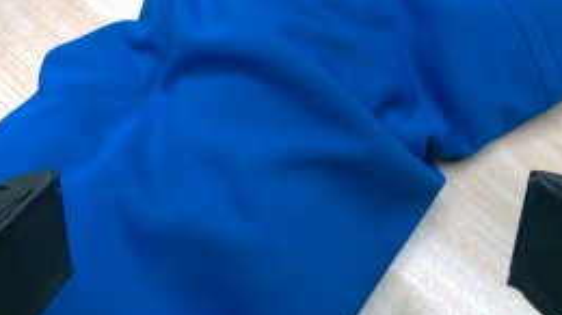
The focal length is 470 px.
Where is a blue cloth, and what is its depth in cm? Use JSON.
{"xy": [273, 154], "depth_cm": 12.0}
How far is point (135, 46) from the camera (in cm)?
15.5
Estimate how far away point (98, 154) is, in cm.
13.6
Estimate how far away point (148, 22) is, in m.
0.155
